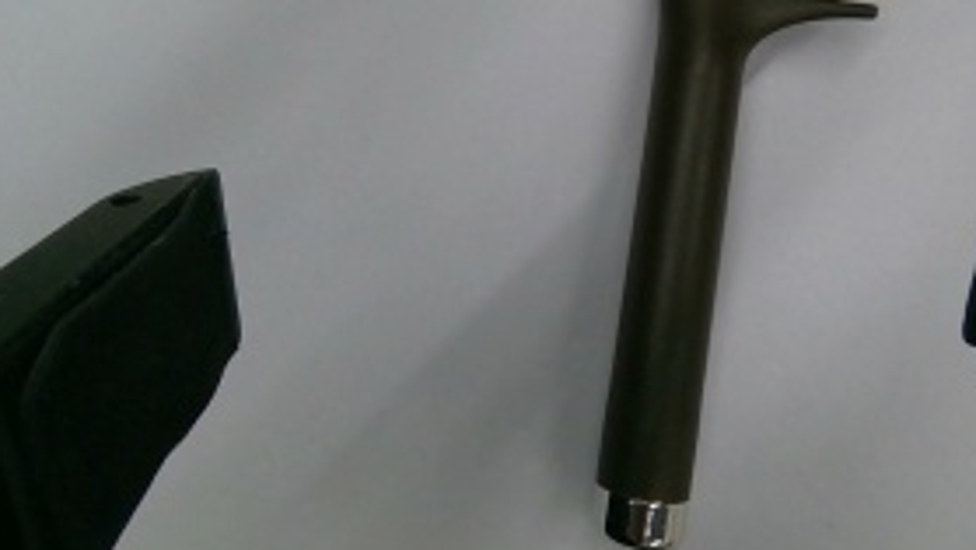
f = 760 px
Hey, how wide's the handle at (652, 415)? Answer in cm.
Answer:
1.8 centimetres
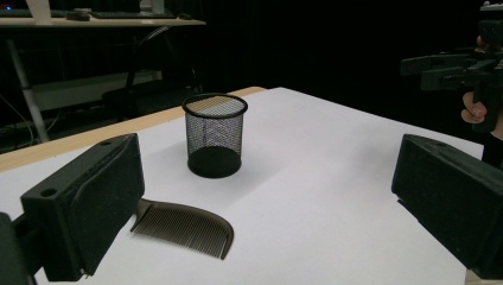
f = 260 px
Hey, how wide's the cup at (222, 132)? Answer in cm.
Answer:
7.5 centimetres
